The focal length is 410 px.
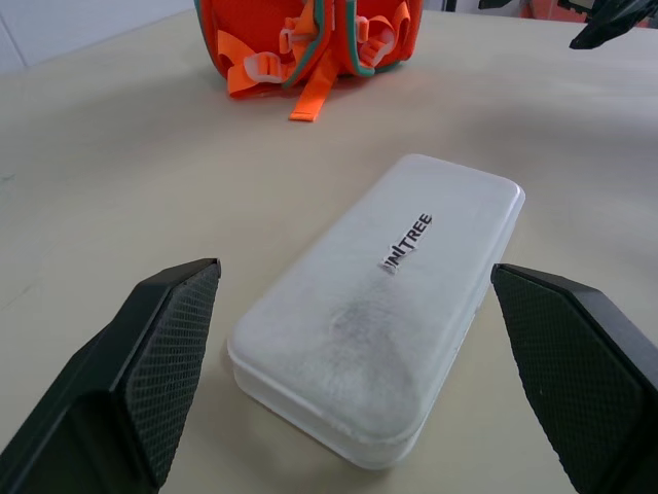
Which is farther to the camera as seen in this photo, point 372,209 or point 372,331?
point 372,209

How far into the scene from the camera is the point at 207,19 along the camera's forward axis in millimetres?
367

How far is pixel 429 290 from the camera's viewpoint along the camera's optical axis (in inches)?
6.60

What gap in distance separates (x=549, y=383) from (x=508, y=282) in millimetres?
26

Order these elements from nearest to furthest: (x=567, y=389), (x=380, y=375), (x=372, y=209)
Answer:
(x=567, y=389), (x=380, y=375), (x=372, y=209)

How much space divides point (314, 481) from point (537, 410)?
8.6cm

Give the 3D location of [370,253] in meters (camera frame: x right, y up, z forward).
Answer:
(0.019, -0.002, 0.184)

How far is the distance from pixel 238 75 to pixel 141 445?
374mm

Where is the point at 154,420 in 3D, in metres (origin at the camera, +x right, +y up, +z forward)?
(-0.028, -0.028, 0.065)

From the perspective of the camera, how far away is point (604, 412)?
0.06 meters

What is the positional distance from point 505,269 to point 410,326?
0.06 m

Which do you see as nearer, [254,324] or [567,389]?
[567,389]

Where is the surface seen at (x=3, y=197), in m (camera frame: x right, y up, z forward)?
(-0.227, 0.036, 0.280)

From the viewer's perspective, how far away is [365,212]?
0.683 feet

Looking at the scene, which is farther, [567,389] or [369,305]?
[369,305]

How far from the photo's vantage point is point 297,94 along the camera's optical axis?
0.39 metres

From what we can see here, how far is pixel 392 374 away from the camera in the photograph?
13.9 cm

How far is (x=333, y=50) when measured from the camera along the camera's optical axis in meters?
0.37

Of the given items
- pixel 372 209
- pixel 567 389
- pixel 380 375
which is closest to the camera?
pixel 567 389

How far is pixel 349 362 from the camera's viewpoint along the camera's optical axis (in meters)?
0.14

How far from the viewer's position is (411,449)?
140 millimetres

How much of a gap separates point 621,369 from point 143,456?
0.242 ft

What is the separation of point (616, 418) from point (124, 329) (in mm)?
77
